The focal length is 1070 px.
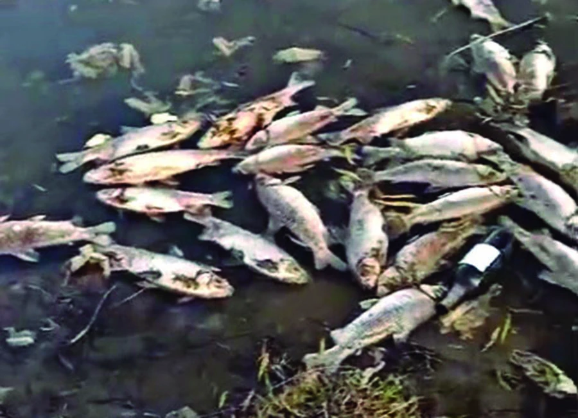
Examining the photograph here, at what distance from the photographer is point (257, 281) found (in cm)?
387

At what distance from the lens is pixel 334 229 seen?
3.98 m

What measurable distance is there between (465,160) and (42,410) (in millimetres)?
1833

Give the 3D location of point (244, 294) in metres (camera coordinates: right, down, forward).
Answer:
(-0.16, 0.30, 3.83)

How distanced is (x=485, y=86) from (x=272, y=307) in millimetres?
1516

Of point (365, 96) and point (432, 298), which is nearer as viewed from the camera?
point (432, 298)

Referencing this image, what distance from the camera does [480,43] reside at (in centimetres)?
480

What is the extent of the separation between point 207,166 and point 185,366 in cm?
100

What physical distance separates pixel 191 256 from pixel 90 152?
75 cm

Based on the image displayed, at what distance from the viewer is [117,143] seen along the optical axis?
4.44 metres

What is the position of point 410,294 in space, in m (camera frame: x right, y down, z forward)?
(0.41, 0.29, 3.66)

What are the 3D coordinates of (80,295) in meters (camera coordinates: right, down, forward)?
(-0.76, 0.31, 3.90)

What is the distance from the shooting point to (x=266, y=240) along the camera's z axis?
3.95 meters

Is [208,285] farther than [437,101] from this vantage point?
No

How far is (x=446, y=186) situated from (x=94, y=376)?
1486 mm

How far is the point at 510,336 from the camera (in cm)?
360

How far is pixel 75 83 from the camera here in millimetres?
4895

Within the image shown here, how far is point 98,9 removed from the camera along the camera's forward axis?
535 cm

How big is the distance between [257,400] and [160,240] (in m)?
0.90

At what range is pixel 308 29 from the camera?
5.09 m

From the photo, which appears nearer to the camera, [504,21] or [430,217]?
[430,217]
